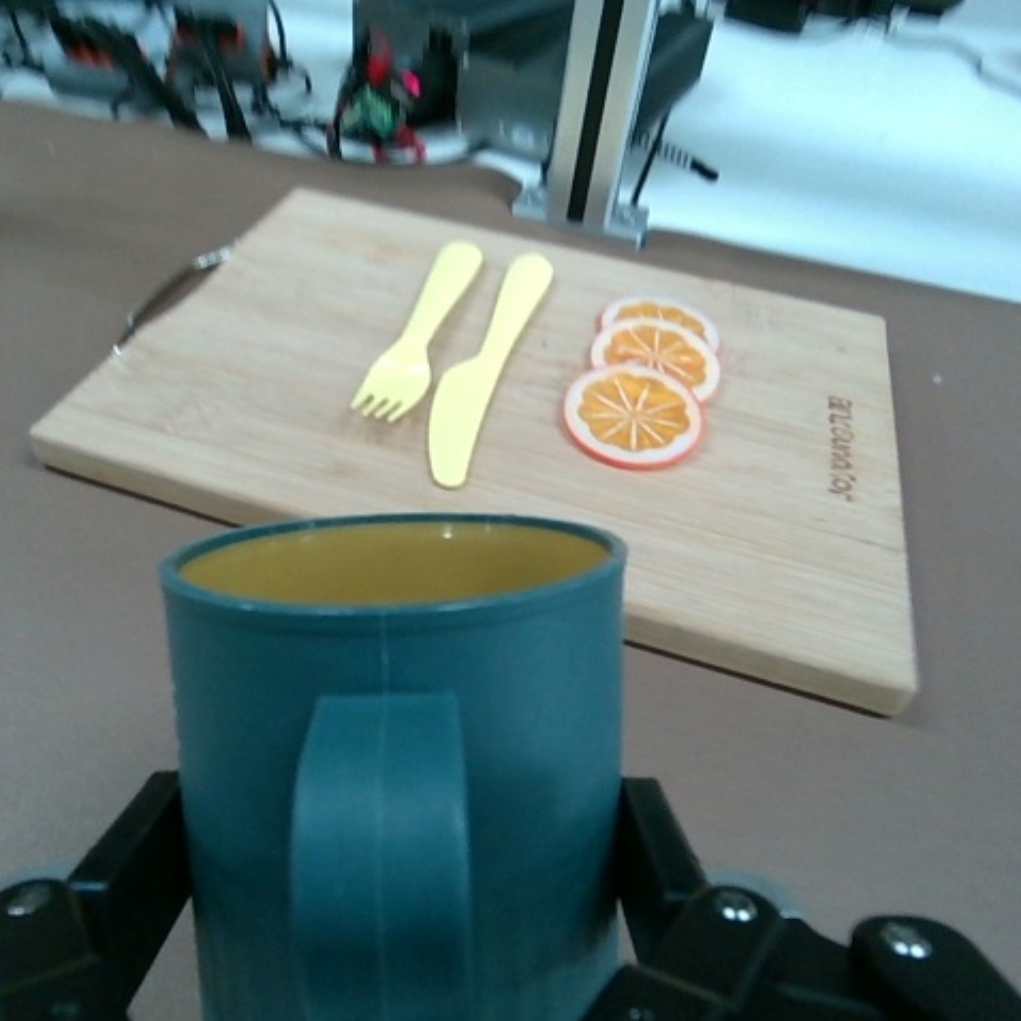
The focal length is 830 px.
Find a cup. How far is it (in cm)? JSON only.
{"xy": [400, 682], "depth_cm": 10.8}
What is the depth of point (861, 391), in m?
0.37
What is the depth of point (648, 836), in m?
0.13
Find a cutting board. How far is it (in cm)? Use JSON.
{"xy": [765, 575], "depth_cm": 29.0}
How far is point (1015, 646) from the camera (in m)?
0.30
